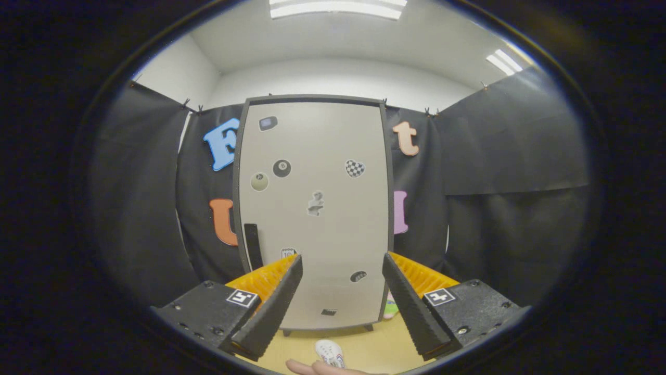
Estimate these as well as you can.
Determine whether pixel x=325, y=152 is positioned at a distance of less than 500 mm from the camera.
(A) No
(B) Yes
(B) Yes
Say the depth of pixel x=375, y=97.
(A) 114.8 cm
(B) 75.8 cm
(A) 114.8 cm
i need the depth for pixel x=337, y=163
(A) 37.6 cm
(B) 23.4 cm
(A) 37.6 cm
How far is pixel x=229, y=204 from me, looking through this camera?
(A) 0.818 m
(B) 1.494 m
(A) 0.818 m
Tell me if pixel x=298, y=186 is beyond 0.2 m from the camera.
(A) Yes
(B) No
(A) Yes
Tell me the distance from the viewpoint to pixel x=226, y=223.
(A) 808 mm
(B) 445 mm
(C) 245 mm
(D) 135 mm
(A) 808 mm
